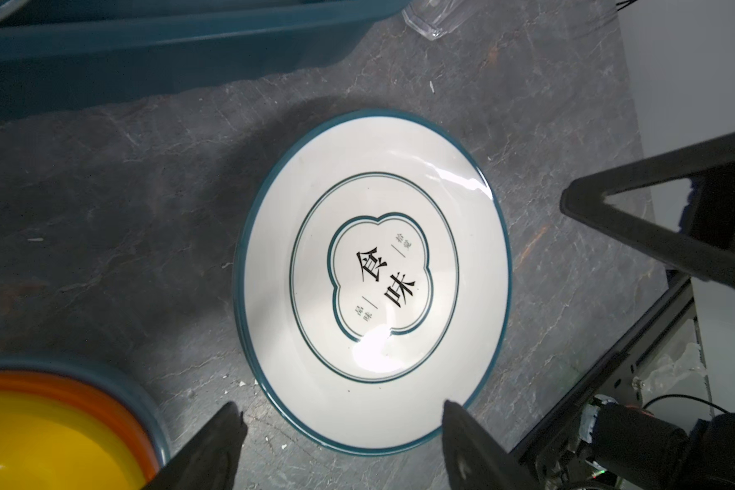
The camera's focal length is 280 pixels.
Q: how far do the fingers have to go forward to get to the white plate at (372, 263)
Tell me briefly.
A: Around 10.6 centimeters to go.
Q: Relative to my gripper, is the yellow bowl at (30, 449) on the left or the right? Tell me briefly.
A: Left, no doubt.
Q: am I lined up on the white plate at (372, 263) to within 5 centimeters
Reply YES or NO.
A: YES.
Q: Compute the depth of the yellow bowl at (30, 449) in camera coordinates. Tell me briefly.
A: About 9.1 centimeters from the camera.
